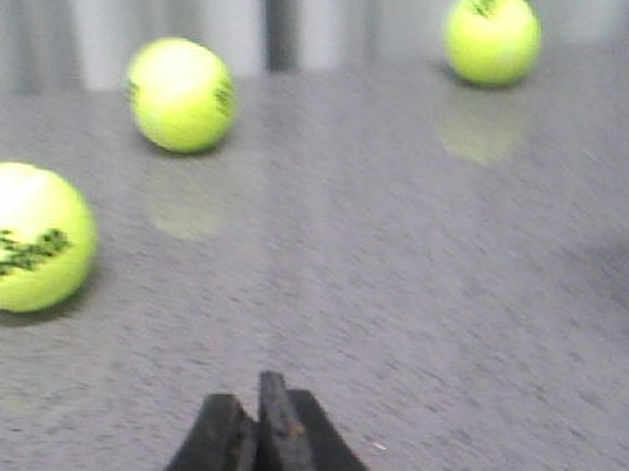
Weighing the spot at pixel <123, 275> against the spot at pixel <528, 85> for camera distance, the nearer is the spot at pixel <123, 275>.
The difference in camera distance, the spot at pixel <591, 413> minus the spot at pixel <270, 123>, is -23.6 centimeters.
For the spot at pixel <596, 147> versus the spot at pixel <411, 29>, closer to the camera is the spot at pixel <596, 147>.
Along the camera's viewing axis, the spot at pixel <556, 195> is 47.4 centimeters out.
